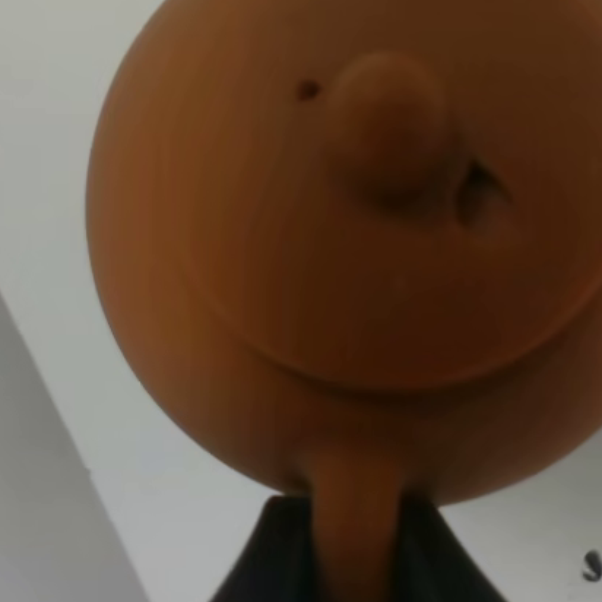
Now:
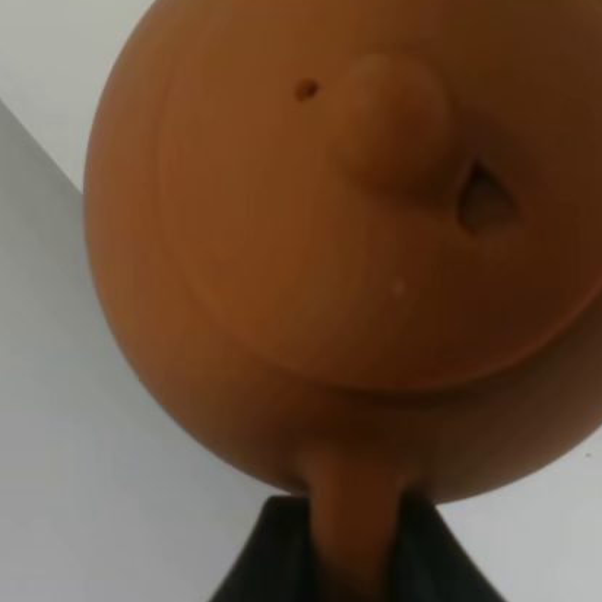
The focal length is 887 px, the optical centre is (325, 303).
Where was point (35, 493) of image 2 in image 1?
out of view
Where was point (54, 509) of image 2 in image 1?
out of view
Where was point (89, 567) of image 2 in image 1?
out of view
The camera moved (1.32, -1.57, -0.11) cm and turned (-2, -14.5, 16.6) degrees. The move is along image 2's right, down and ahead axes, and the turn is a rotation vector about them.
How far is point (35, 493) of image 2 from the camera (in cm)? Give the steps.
In image 1: out of view, so can't triangulate
Estimated depth ≈ 43.0 cm
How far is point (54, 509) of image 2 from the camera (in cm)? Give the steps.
In image 1: out of view, so can't triangulate
Estimated depth ≈ 43.1 cm
